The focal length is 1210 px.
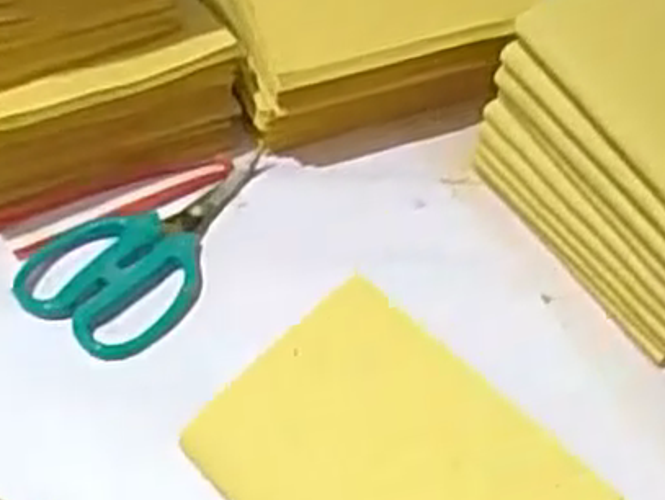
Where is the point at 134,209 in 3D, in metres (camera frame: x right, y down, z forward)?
(-0.105, -0.021, 0.642)

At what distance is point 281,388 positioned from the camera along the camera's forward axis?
1.695 ft

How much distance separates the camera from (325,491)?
496 mm

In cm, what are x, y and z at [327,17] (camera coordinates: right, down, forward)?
(-0.3, -15.2, 79.4)

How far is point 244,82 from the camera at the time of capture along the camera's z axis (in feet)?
2.17

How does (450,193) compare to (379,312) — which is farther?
(450,193)

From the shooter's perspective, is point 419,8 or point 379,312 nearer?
point 379,312

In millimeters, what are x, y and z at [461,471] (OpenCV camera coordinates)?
(52, 89, 485)

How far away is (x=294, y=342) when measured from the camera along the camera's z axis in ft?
1.73

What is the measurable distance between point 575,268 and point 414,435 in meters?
0.15

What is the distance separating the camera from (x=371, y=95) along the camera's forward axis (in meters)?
0.67

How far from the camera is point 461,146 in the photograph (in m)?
0.68

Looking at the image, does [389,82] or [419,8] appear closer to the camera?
[389,82]

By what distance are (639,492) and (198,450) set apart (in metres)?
0.20

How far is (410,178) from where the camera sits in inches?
25.83

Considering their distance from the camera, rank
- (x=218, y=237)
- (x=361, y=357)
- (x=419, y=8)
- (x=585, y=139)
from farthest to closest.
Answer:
1. (x=419, y=8)
2. (x=218, y=237)
3. (x=585, y=139)
4. (x=361, y=357)

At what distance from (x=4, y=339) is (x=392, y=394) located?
213 millimetres

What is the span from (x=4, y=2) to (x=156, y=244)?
0.14m

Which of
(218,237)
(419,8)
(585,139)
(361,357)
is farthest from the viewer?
(419,8)

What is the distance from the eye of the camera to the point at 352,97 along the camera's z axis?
26.16 inches

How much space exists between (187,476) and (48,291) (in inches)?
5.32

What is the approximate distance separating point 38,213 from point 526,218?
26.1 cm

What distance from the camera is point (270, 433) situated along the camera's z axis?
1.671 ft
